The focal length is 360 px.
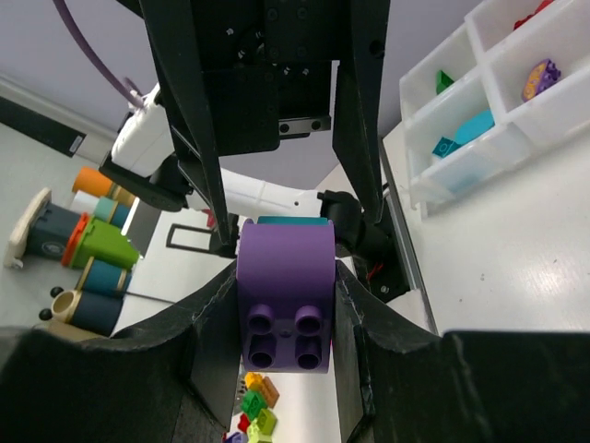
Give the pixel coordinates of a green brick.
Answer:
(443, 81)

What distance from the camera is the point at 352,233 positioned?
0.54 m

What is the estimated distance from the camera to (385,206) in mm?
656

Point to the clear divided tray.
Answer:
(420, 185)

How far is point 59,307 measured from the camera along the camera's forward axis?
81.00 inches

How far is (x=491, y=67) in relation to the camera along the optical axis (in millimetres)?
462

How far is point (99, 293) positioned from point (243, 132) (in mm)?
2398

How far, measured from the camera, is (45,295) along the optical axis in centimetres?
216.4

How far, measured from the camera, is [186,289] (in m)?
2.41

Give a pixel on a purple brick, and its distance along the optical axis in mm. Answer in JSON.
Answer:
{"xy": [540, 77], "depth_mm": 445}

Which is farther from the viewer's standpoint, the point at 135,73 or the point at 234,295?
the point at 135,73

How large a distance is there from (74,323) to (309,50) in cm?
235.7

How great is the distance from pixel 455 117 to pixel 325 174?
393 mm

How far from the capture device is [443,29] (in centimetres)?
64.4

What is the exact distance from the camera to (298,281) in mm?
115

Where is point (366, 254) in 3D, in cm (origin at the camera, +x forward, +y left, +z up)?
(58.5, -10.4, -5.6)

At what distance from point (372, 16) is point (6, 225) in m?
2.80

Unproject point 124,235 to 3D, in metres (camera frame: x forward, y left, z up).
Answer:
(0.856, 0.421, -0.038)

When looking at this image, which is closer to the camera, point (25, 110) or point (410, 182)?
point (410, 182)

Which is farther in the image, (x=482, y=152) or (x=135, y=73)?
(x=135, y=73)
